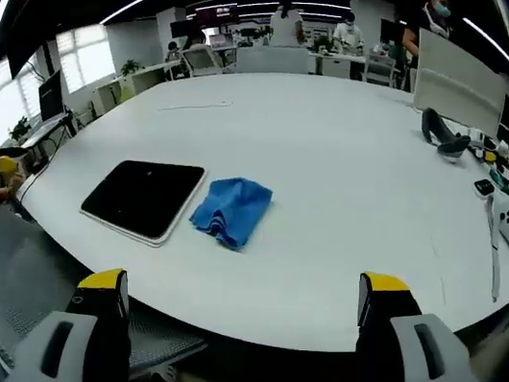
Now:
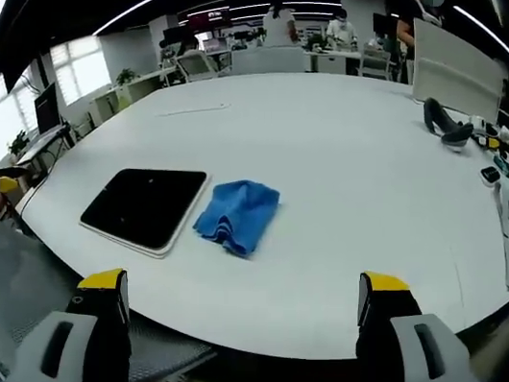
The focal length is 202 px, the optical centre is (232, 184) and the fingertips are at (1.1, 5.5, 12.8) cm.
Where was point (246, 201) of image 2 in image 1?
[240, 197]
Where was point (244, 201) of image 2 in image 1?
[238, 196]
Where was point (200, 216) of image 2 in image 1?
[196, 209]
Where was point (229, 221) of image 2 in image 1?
[222, 215]
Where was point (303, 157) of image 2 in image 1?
[299, 158]
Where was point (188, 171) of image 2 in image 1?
[187, 165]
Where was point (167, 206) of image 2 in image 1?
[165, 198]
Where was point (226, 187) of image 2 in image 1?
[221, 183]
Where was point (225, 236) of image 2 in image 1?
[218, 229]
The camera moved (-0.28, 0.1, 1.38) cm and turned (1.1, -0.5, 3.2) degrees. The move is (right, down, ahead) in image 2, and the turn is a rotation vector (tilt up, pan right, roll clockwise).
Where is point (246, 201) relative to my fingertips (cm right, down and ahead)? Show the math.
Match in image 1: (240, 197)
Lens distortion: small
With the camera's turn undone = (240, 197) rotated by (-1.1, 0.5, -3.2) degrees = (243, 200)
Disparity in x = 243 − 246 = -3 px, too small to triangulate
Depth ≈ 25.1 cm
Right of the camera = (x − centre x) × depth ÷ focal length = (246 − 232) × 25.1 ÷ 202 = 1.7 cm
Down from the camera = (y − centre y) × depth ÷ focal length = (201 − 184) × 25.1 ÷ 202 = 2.1 cm
From the fingertips = (right, down, depth) − fingertips = (1.7, 2.1, 25.1) − (1.1, 5.5, 12.8) = (0.6, -3.4, 12.3) cm
Between the fingers? no
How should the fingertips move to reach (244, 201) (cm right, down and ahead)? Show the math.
Match in image 1: (238, 196)
Lens distortion: small
With the camera's turn undone = (238, 196) rotated by (-1.1, 0.5, -3.2) degrees = (241, 199)
Disparity in x = 241 − 244 = -3 px, too small to triangulate
Depth ≈ 24.6 cm
Right of the camera = (x − centre x) × depth ÷ focal length = (244 − 232) × 24.6 ÷ 202 = 1.5 cm
Down from the camera = (y − centre y) × depth ÷ focal length = (201 − 184) × 24.6 ÷ 202 = 2.1 cm
From the fingertips = (right, down, depth) − fingertips = (1.5, 2.1, 24.6) − (1.1, 5.5, 12.8) = (0.4, -3.4, 11.8) cm
Between the fingers? no
